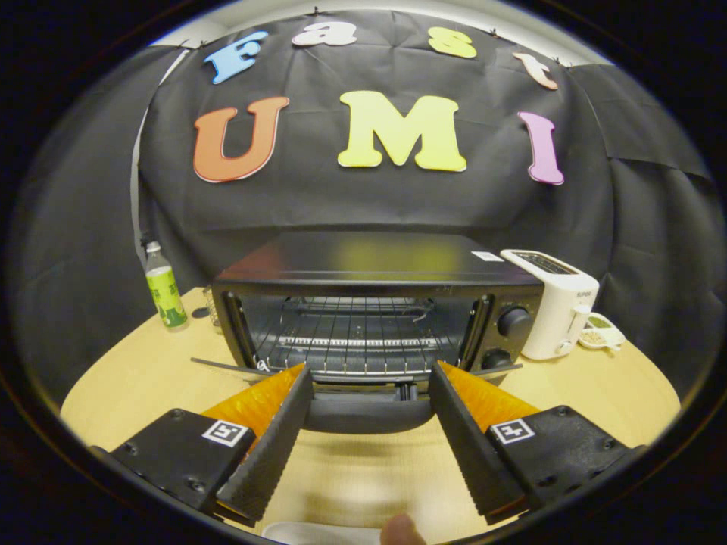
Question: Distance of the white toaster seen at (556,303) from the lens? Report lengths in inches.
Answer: The camera is 10.5 inches from the white toaster seen at (556,303).

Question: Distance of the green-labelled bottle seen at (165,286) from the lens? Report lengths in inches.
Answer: The camera is 13.6 inches from the green-labelled bottle seen at (165,286).

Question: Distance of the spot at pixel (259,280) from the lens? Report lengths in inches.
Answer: The camera is 7.7 inches from the spot at pixel (259,280).

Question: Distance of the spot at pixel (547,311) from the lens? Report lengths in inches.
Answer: The camera is 11.0 inches from the spot at pixel (547,311).

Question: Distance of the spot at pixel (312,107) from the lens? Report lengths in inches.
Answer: The camera is 19.9 inches from the spot at pixel (312,107).

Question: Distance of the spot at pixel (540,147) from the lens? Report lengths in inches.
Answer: The camera is 19.8 inches from the spot at pixel (540,147).

